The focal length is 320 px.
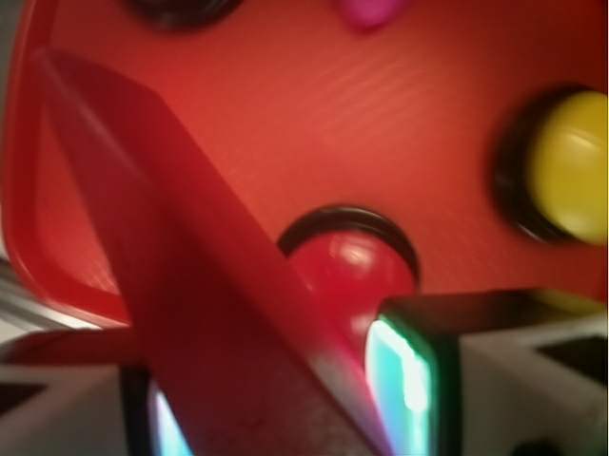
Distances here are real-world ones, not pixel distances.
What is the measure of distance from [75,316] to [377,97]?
23.8 cm

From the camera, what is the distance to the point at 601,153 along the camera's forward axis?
12.3 cm

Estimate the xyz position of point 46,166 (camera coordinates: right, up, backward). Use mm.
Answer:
(-159, 43, -195)

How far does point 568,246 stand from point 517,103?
3.49 inches

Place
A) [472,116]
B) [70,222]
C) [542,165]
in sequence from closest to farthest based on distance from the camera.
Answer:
1. [542,165]
2. [472,116]
3. [70,222]

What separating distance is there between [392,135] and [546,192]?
0.255 ft

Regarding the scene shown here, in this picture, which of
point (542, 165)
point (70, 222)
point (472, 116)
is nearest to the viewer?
point (542, 165)

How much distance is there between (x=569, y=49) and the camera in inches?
5.71

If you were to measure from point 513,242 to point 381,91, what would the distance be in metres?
0.113

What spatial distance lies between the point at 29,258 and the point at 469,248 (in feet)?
0.925

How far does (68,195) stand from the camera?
198mm

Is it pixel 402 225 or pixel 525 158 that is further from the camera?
pixel 402 225

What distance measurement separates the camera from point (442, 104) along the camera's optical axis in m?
0.161

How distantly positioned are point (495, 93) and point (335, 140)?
0.087 m

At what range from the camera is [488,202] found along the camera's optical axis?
6.65 inches

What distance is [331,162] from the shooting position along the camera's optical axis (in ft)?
0.572

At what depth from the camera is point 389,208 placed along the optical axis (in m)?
0.176

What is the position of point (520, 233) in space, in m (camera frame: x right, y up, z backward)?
(0.131, 0.000, -0.170)

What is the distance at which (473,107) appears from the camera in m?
0.159

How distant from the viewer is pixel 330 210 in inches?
6.75

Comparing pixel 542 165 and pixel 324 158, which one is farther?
pixel 324 158

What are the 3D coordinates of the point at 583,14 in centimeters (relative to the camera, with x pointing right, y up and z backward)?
(15.9, 11.8, -13.9)
